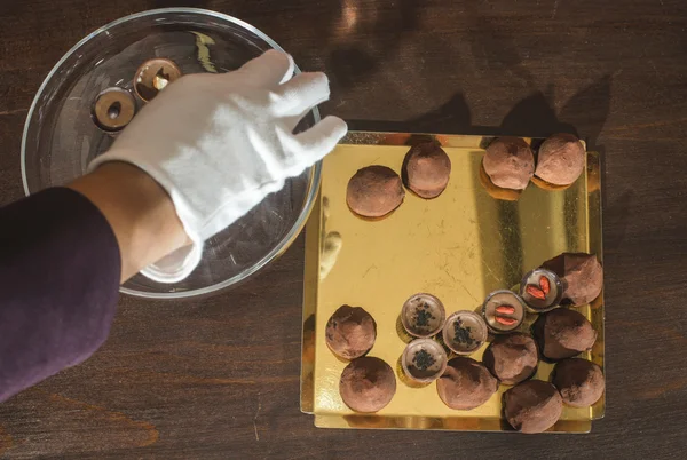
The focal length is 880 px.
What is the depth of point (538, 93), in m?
0.69
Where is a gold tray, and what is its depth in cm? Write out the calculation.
Pixel: (436, 266)
Edges: (303, 357), (597, 163)
Apparent size = sqrt((597 - 303)^2 + (357 - 163)^2) = 352 px
True size: about 26.9 cm
Distance from the camera = focal length * true size / apparent size = 880 * 26.9 / 352 = 67.2 cm
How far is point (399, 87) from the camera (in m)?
0.69
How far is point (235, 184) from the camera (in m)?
0.54
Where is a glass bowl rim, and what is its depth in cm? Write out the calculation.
Pixel: (312, 182)
Edges: (94, 31), (270, 260)
Apparent size = sqrt((270 - 94)^2 + (260 - 31)^2) = 289 px
True size: about 21.2 cm
Distance from the camera = focal length * true size / apparent size = 880 * 21.2 / 289 = 64.6 cm
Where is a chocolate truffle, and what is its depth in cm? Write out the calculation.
Pixel: (563, 333)
Edges: (534, 332), (595, 334)
Apparent size = sqrt((595 - 534)^2 + (334 - 332)^2) = 61 px
True size: about 4.6 cm
Distance from the camera = focal length * true size / apparent size = 880 * 4.6 / 61 = 66.4 cm
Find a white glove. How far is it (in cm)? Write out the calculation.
Pixel: (226, 147)
Edges: (143, 270), (322, 73)
Apparent size = sqrt((322 - 143)^2 + (270 - 73)^2) = 266 px
True size: about 16.4 cm
Distance from the camera = focal length * true size / apparent size = 880 * 16.4 / 266 = 54.3 cm
